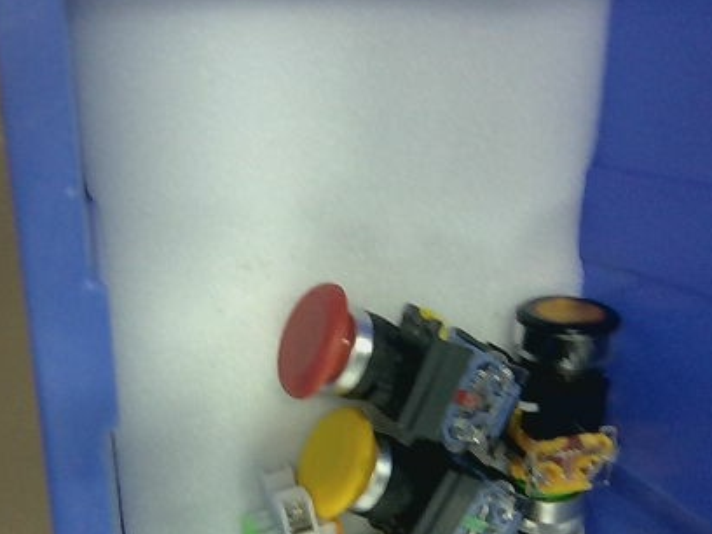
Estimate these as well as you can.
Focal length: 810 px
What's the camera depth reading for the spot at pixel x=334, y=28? Estimated at 10.9 inches.
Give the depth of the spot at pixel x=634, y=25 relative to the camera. Somewhere near 11.8 inches.
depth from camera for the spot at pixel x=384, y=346 I'd estimate 10.8 inches.
